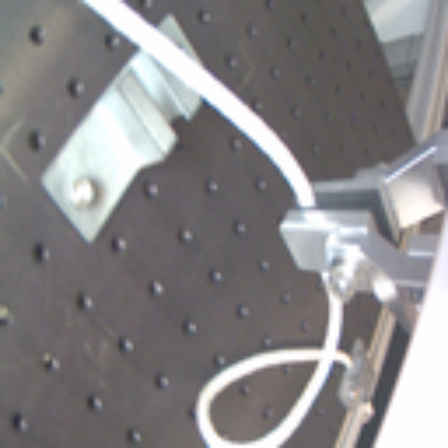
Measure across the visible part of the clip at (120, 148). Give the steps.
True size ≈ 3.2 cm
Endpoints: (85, 119), (146, 171)
Size in the image = √((146 - 85)² + (171 - 119)²) = 80 px
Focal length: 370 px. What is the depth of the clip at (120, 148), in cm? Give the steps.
Depth = focal length · true size / size in the image = 370 · 3.2 / 80 = 14.8 cm
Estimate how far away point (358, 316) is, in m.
0.275
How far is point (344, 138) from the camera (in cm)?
26.5
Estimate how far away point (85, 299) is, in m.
0.151
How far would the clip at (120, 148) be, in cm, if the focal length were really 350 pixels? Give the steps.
Depth = focal length · true size / size in the image = 350 · 3.2 / 80 = 14.0 cm
